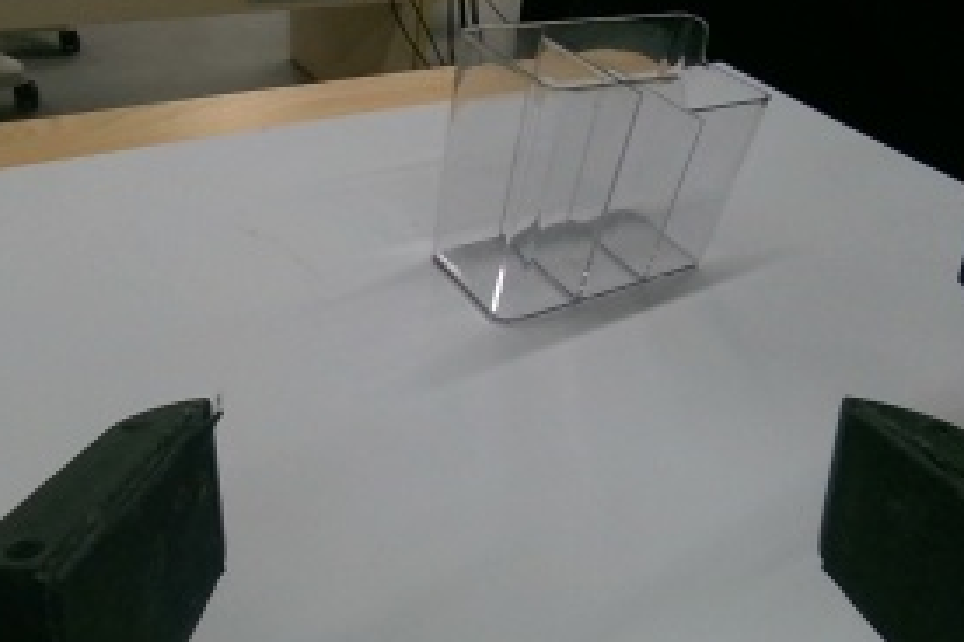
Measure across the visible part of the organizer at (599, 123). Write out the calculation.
True span ~ 13.2 cm
Edges: (443, 176), (743, 157)
Span in pixels = sqrt((743 - 443)**2 + (176 - 157)**2) = 301 px
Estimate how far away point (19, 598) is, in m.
0.061
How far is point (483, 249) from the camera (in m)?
0.312
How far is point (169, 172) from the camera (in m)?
0.377
